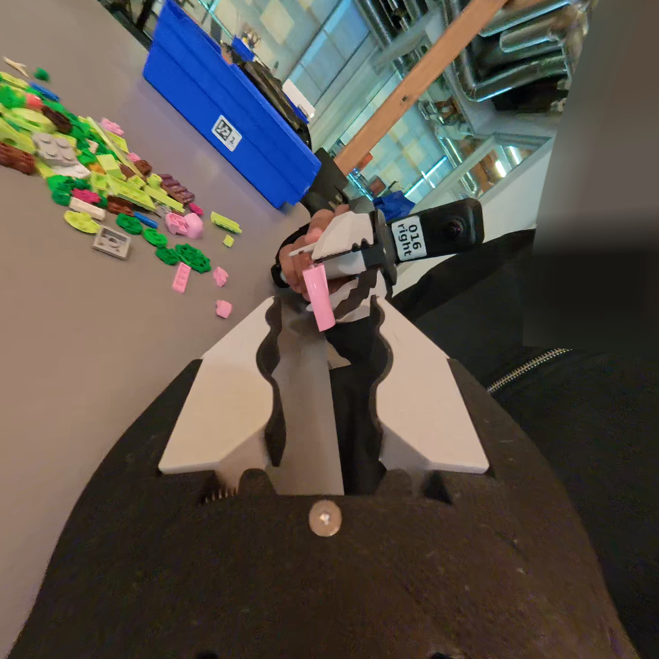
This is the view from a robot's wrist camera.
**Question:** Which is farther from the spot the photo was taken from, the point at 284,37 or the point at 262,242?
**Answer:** The point at 284,37

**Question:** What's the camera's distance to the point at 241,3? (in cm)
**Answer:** 466 centimetres

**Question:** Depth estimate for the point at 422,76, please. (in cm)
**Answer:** 231 centimetres

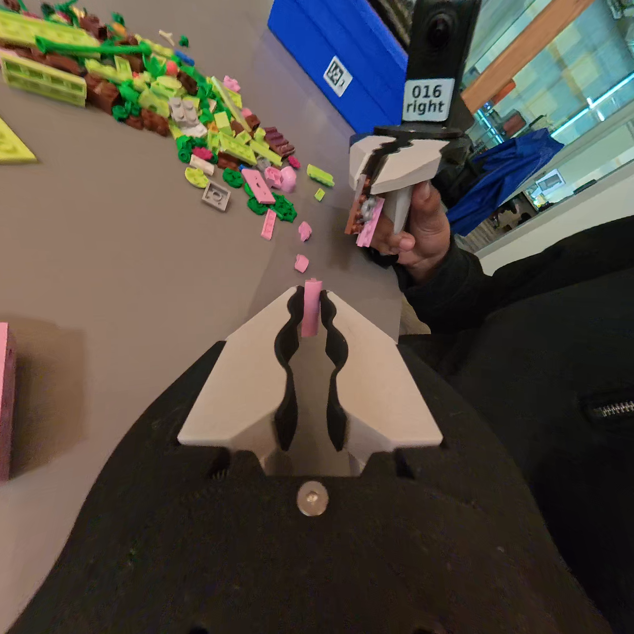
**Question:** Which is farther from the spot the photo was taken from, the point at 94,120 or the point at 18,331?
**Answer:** The point at 94,120

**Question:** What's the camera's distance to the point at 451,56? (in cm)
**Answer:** 20 centimetres

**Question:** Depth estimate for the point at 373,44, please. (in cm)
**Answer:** 37 centimetres

